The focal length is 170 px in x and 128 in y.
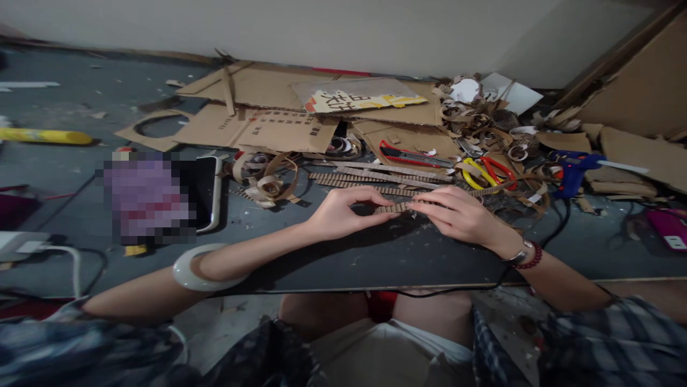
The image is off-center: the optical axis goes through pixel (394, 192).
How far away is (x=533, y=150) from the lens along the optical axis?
360mm

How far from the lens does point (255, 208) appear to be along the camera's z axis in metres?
0.260

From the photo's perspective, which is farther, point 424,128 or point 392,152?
point 424,128

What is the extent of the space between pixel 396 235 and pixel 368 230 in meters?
0.045

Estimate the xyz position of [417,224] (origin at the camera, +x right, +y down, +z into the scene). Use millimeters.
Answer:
(37, 68, 273)

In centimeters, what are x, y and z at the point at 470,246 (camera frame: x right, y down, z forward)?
(11.9, 11.0, 26.7)

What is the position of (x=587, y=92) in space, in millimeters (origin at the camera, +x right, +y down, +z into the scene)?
(466, -322, 410)

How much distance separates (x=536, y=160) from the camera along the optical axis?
14.71 inches

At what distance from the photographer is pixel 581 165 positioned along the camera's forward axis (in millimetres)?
293

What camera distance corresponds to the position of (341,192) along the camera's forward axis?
7.67 inches

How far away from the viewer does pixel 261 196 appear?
24.1 centimetres

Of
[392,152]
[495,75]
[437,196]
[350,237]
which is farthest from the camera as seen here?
[495,75]

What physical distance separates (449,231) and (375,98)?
0.368 meters

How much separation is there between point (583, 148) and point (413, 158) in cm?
38.7

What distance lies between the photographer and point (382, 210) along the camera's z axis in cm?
22.5

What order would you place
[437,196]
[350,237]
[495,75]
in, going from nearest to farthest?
[437,196] < [350,237] < [495,75]

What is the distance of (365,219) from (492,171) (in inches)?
10.77

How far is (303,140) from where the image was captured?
0.969 feet

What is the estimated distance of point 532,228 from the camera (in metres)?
0.297

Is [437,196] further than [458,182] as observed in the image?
No

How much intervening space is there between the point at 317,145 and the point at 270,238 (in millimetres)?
202

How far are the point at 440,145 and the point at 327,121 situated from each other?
230 millimetres

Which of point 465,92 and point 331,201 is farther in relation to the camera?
point 465,92
